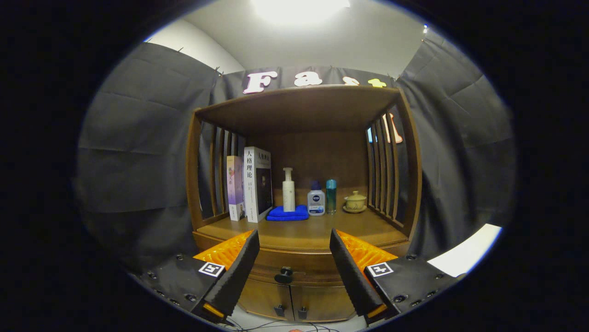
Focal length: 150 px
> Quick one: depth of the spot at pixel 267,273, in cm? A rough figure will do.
About 27 centimeters
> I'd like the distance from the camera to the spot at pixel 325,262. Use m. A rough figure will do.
About 0.25 meters
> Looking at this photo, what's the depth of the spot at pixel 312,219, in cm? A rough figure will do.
About 46 centimeters
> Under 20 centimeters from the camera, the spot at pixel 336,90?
Nope
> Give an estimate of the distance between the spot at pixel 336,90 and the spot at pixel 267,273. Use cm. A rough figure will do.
About 50 centimeters
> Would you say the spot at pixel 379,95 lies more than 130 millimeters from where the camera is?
Yep
